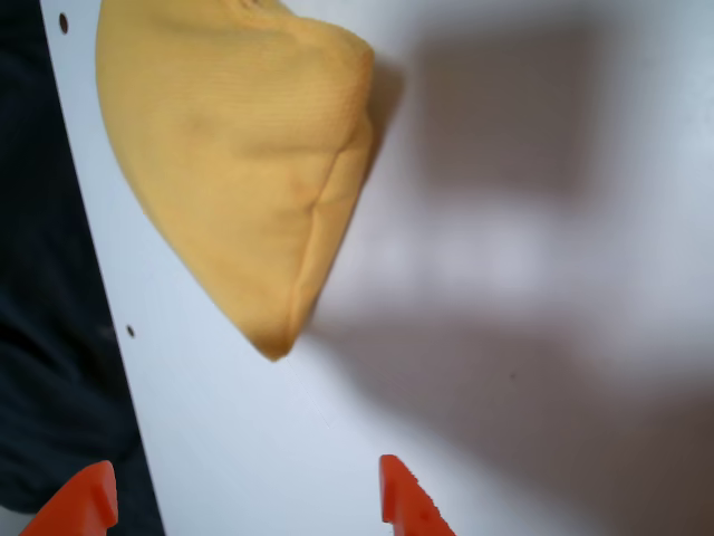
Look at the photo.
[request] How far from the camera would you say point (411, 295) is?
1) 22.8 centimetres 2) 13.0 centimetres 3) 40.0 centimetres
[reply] 2
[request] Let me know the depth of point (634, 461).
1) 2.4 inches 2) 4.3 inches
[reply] 2
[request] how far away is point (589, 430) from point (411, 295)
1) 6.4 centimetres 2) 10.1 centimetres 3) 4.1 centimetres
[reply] 1
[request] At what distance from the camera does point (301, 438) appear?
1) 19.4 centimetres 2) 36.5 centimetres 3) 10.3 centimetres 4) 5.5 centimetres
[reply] 1
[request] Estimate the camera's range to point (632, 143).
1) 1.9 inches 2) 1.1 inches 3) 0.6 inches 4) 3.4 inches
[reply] 4
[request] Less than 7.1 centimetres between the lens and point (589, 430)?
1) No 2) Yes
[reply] 1
